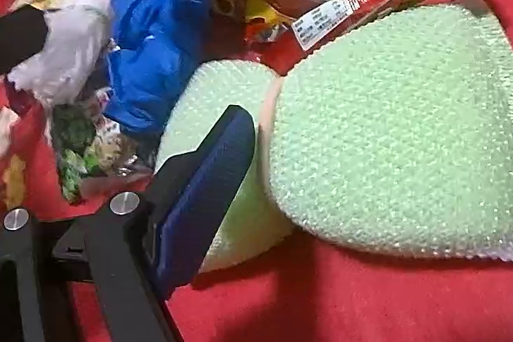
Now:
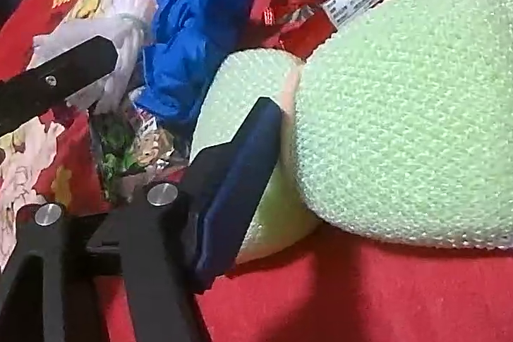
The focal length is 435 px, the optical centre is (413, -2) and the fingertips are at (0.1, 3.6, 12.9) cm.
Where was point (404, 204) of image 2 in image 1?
[391, 211]
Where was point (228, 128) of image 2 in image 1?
[196, 136]
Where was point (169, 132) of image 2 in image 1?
[133, 139]
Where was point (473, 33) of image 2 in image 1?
[456, 58]
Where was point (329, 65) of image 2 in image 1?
[312, 79]
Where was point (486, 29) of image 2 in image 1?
[468, 56]
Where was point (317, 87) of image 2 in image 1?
[300, 98]
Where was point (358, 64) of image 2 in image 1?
[343, 80]
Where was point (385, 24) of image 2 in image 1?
[371, 44]
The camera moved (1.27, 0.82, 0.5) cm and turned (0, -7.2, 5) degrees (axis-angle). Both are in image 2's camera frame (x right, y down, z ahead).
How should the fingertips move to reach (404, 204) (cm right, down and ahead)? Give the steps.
In image 1: (391, 211)
Lens distortion: large, but it has little effect on this depth
Without the rotation = (391, 211) rotated by (0, 7.2, -5) degrees = (464, 211)
Disparity in x = 464 − 404 = 60 px
Pixels from centre = 464 − 413 = 51 px
Depth = (focal length × move right − pixels from centre × move ahead) ÷ disparity = (435 × 1.27 − 51 × 0.5) ÷ 60 = (552.45 − 25.5) ÷ 60 = 526.95 ÷ 60 = 8.8 cm
Right of the camera ≈ -0.2 cm
Down from the camera ≈ 4.5 cm
From the fingertips = (right, down, depth) − fingertips = (-0.2, 4.5, 8.8) − (0.1, 3.6, 12.9) = (-0.3, 0.9, -4.1) cm
Between the fingers? maybe
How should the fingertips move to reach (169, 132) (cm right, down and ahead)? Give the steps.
In image 1: (133, 139)
Lens distortion: too large to triangulate
Depth by eye ≈ 16.3 cm
Right of the camera ≈ -10.8 cm
Down from the camera ≈ 5.9 cm
From the fingertips = (right, down, depth) − fingertips = (-10.8, 5.9, 16.3) − (0.1, 3.6, 12.9) = (-10.9, 2.3, 3.4) cm
Between the fingers? no
